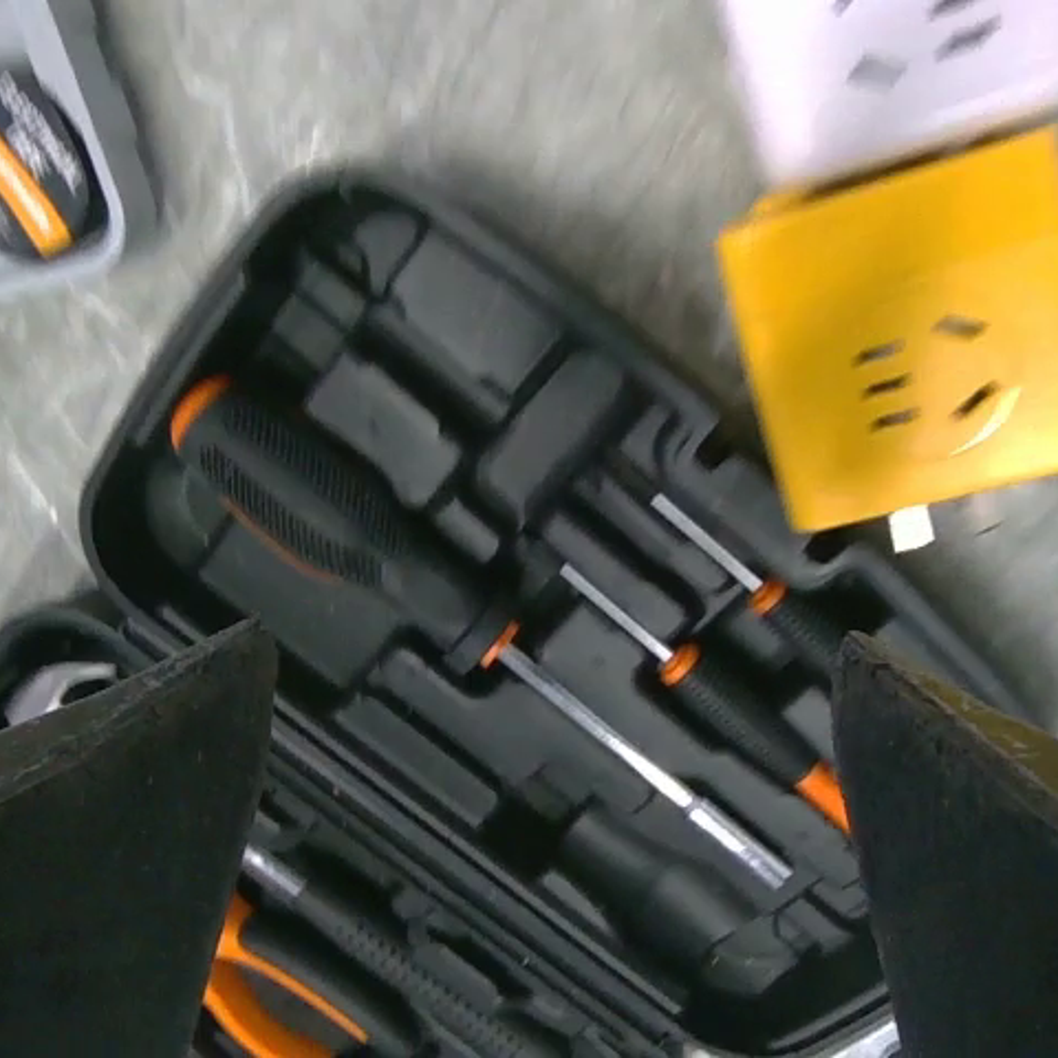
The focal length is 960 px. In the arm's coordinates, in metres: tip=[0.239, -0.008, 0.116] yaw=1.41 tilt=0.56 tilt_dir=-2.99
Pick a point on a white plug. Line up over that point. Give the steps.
White plug: pixel (878, 78)
Going straight down, the gripper lands at: (637, 490)
Error right in the image ≈ 0.044 m
Error up in the image ≈ 0.085 m
Image right, in the arm's axes = (cos(yaw), sin(yaw)) = (cos(1.41), sin(1.41)) = (0.160, 0.987)
Image up, in the arm's axes = (-sin(yaw), cos(yaw)) = (-0.987, 0.160)
Move = error right × image right + error up × image up = 0.044 × (0.160, 0.987) + 0.085 × (-0.987, 0.160) = (-0.077, 0.057) m
Goal = tip + move = (0.239, -0.008) + (-0.077, 0.057) = (0.162, 0.049) m
Distance to move = √((-0.077)² + 0.057²) = 0.096 m
Lined up before moving (within 0.02 m)? 0.096 ≥ 0.02, so no
